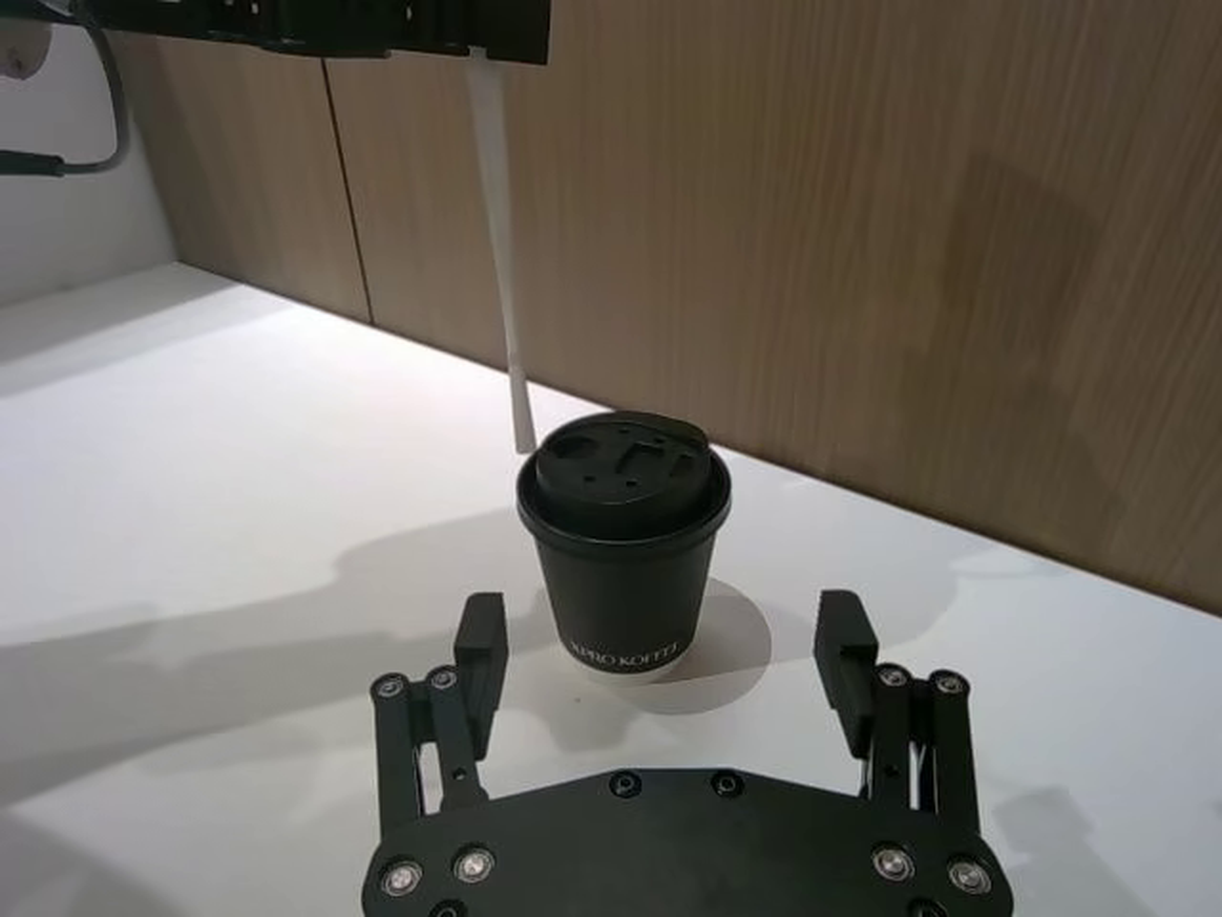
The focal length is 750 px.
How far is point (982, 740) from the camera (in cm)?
31.5
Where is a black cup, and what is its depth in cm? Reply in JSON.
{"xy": [621, 491], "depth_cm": 28.9}
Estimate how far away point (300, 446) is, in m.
0.52
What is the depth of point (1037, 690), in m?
0.34
